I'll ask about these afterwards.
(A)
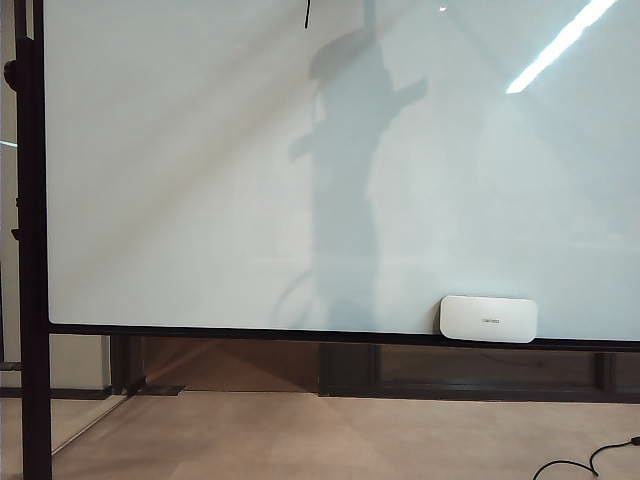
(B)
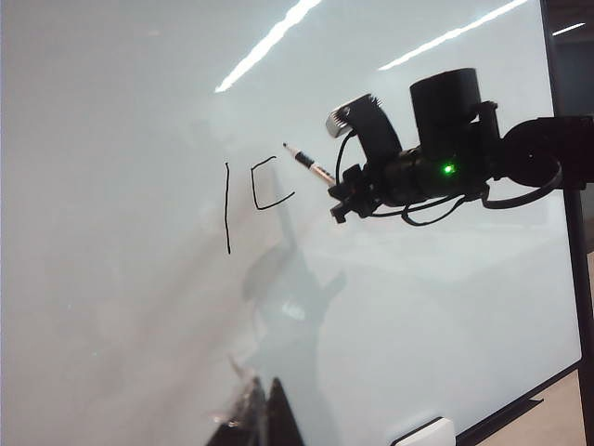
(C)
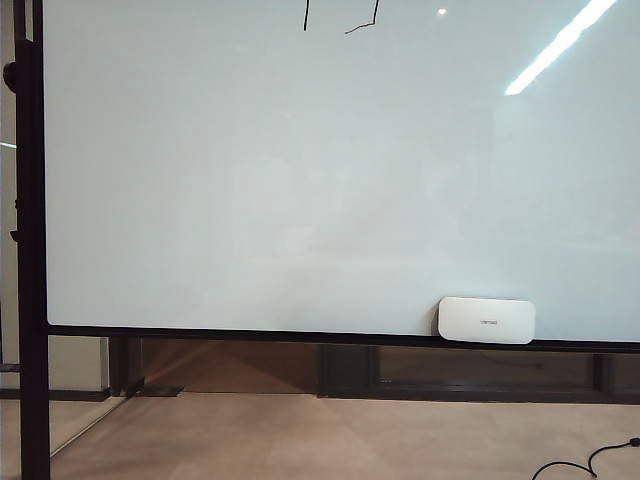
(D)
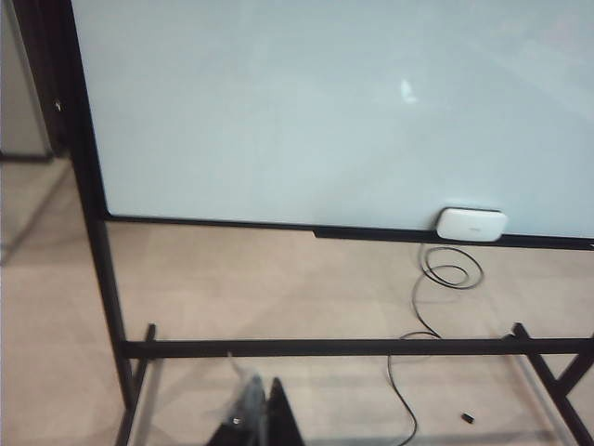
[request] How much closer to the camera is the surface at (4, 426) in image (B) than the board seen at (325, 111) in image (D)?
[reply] 19.9 cm
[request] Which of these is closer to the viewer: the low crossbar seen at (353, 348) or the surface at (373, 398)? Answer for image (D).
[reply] the low crossbar seen at (353, 348)
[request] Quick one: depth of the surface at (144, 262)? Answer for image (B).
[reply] approximately 54.1 cm
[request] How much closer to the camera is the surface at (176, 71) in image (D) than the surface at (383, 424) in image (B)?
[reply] 9.6 cm
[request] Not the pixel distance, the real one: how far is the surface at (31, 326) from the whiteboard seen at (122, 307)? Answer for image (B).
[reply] approximately 9.8 cm
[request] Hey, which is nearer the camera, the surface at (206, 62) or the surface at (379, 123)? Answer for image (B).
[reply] the surface at (379, 123)
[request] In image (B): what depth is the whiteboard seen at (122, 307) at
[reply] approximately 53.1 cm
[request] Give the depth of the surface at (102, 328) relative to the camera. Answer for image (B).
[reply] approximately 52.2 cm
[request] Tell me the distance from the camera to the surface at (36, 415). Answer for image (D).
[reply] approximately 113.2 cm
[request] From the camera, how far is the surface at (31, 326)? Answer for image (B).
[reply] approximately 48.9 cm
